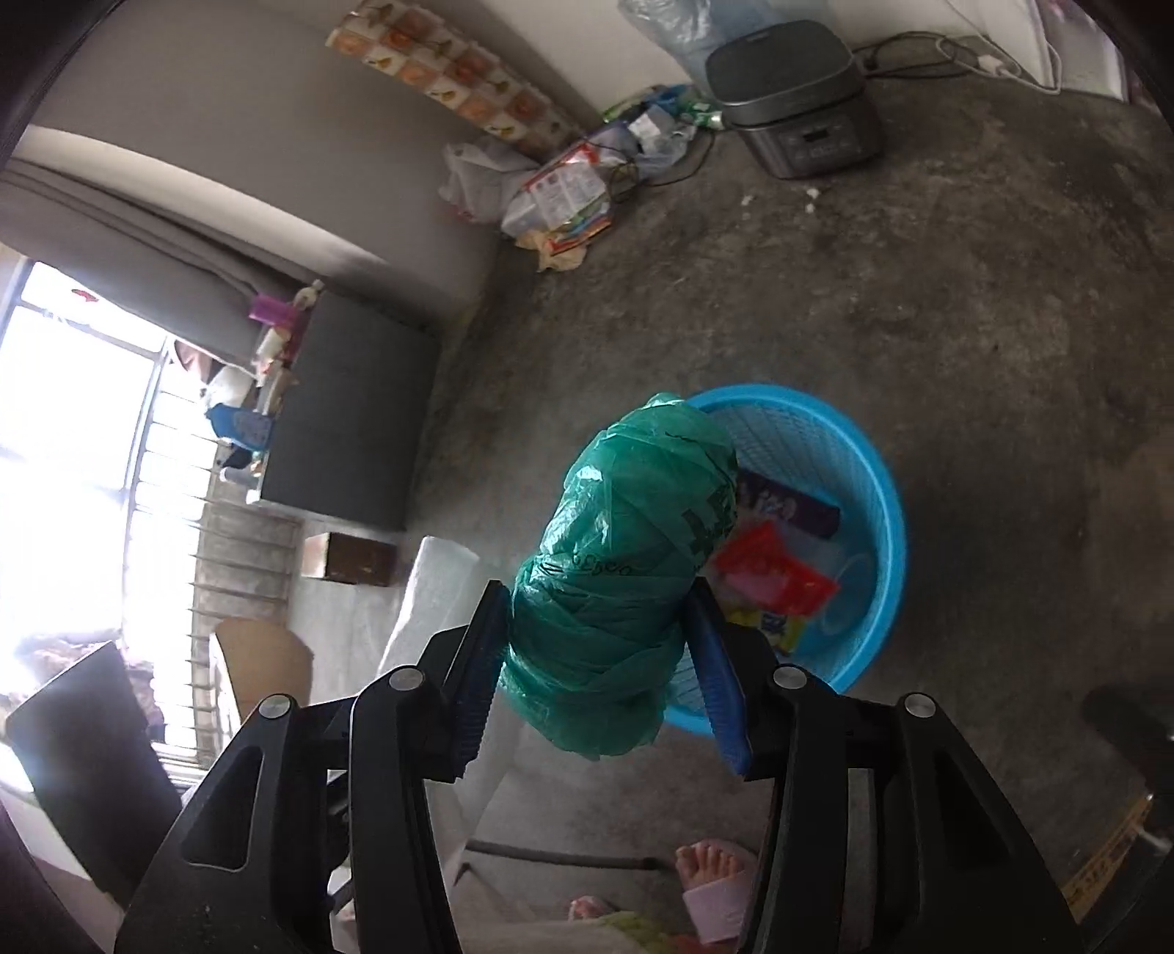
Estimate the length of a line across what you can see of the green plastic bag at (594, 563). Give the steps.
True span ≈ 3.8 cm
Edges: (539, 543), (684, 596)
Apparent span = √((684 − 539)² + (596 − 543)²) = 154 px
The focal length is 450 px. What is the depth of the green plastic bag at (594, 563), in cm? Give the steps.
Distance = focal length × true span ÷ apparent span = 450 × 3.8 ÷ 154 = 11.1 cm
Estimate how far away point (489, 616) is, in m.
0.103
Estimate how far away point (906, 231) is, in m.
0.433
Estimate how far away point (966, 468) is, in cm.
35.4
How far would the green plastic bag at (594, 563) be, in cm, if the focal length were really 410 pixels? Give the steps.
Distance = focal length × true span ÷ apparent span = 410 × 3.8 ÷ 154 = 10.1 cm
